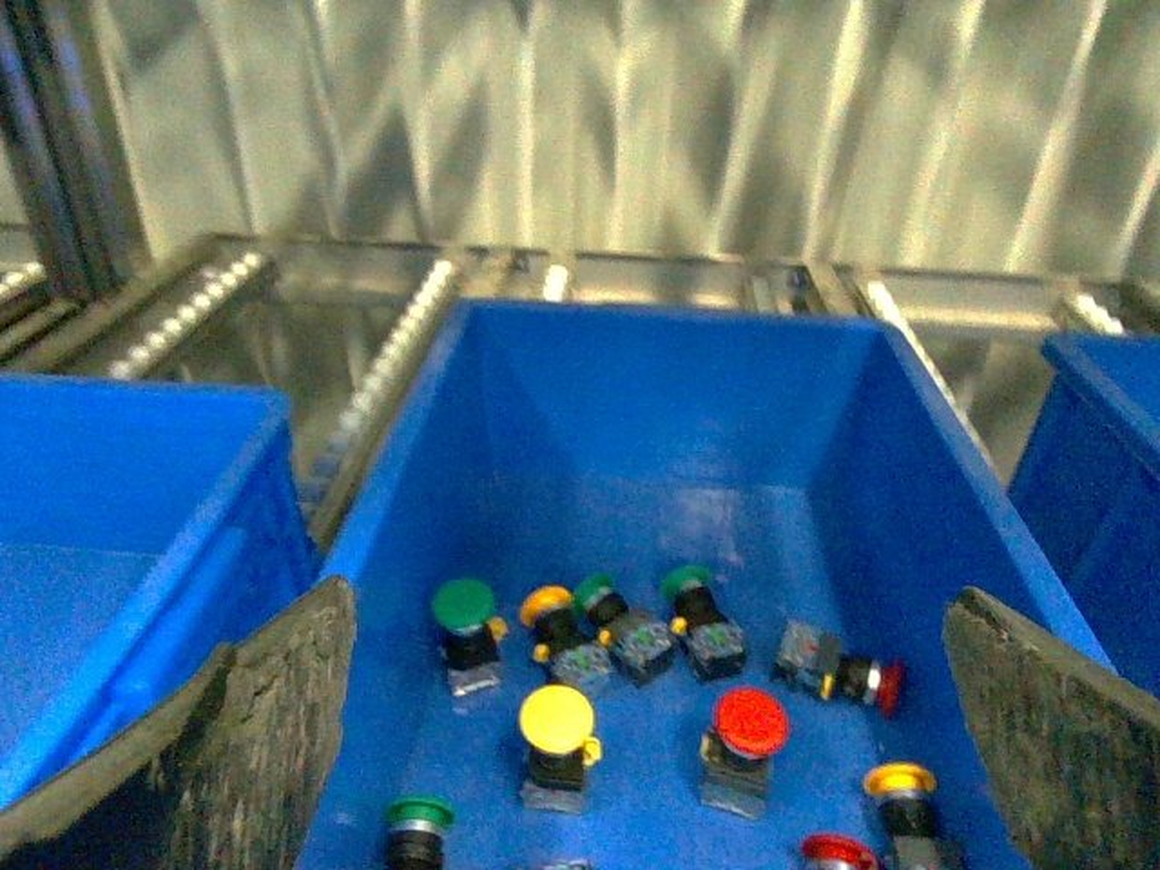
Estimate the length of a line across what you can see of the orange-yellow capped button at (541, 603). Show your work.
Real size ≈ 3.8 cm
Edges: (520, 616), (566, 589)
Size in pixels = sqrt((566 - 520)^2 + (616 - 589)^2) = 53 px
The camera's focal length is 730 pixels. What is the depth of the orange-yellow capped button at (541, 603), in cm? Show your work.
Distance = focal length * real size / size in pixels = 730 * 3.8 / 53 = 52.3 cm
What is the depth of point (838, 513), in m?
0.634
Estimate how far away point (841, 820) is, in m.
0.411
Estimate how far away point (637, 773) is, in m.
0.435
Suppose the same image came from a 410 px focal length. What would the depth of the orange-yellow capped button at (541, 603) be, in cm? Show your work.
Distance = focal length * real size / size in pixels = 410 * 3.8 / 53 = 29.4 cm
